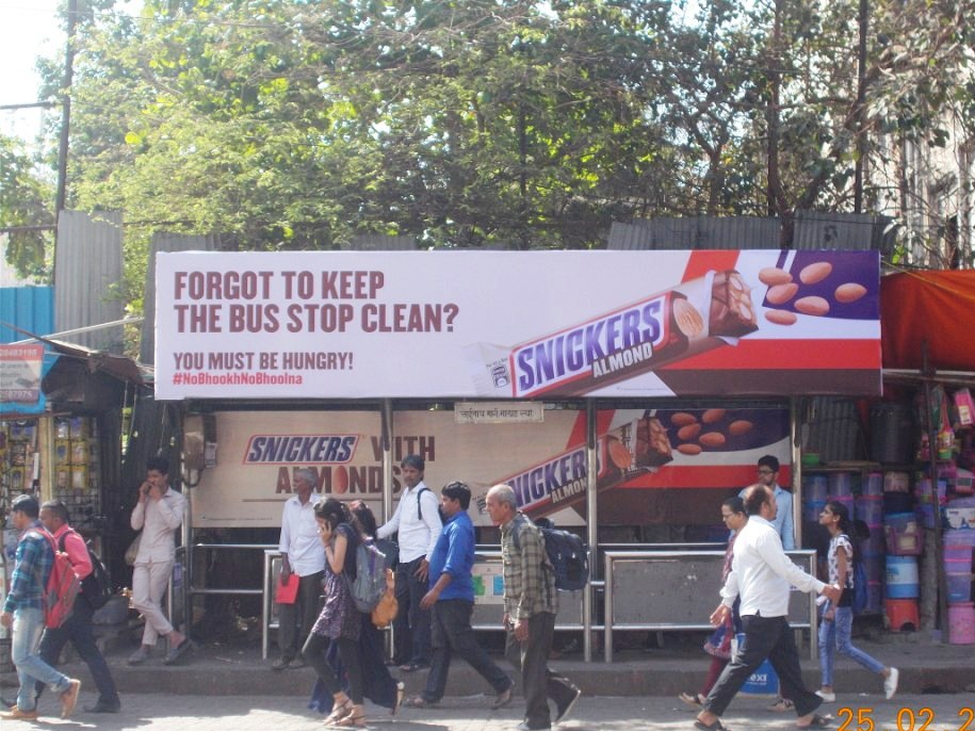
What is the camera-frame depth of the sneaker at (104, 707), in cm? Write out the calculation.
Edges: (87, 707), (120, 708)
Physical size across the line of sight: about 24.7 cm
Apparent size = sqrt((120 - 87)^2 + (708 - 707)^2) = 33 px
Focal length: about 1570 px
Distance from the camera = focal length * physical size / apparent size = 1570 * 24.7 / 33 = 1175.1 cm
